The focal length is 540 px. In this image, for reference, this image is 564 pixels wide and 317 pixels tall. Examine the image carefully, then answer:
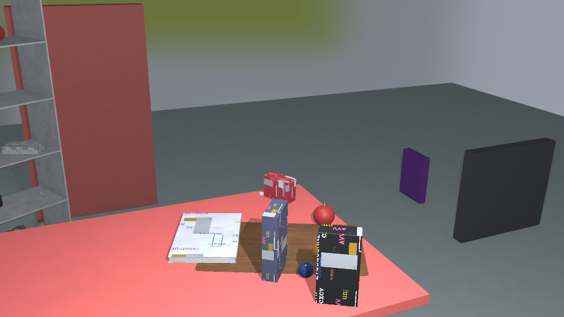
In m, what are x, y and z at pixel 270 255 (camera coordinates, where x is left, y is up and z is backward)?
(0.025, -0.220, -1.224)

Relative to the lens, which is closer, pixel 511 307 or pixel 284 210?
pixel 284 210

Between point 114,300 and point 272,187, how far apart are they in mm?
631

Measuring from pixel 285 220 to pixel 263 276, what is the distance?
0.14 meters

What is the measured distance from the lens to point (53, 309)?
1140mm

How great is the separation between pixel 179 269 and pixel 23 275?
0.36 meters

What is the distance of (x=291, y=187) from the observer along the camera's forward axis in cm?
163.8

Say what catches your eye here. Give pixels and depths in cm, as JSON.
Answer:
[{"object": "box", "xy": [338, 265], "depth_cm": 113.2}, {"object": "ball", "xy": [306, 270], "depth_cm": 124.5}]

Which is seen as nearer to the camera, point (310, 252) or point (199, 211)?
point (310, 252)

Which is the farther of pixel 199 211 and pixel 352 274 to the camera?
pixel 199 211

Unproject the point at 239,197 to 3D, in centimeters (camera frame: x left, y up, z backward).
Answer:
(13.2, -12.2, -168.2)

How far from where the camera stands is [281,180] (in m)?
1.63

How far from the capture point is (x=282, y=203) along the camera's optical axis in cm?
125.4

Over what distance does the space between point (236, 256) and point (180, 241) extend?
0.514 ft

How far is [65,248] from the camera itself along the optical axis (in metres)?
1.38

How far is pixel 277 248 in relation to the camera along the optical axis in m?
1.21

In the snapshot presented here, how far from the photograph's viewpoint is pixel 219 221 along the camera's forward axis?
1.50 m

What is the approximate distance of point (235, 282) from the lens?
4.078 ft
